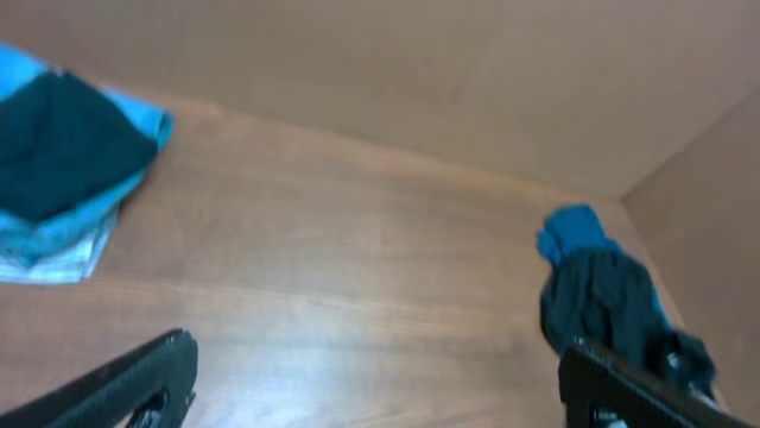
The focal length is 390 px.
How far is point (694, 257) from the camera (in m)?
0.91
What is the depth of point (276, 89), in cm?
73.2
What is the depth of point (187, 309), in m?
0.53
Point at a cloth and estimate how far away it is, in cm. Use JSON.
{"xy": [75, 149], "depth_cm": 46.6}
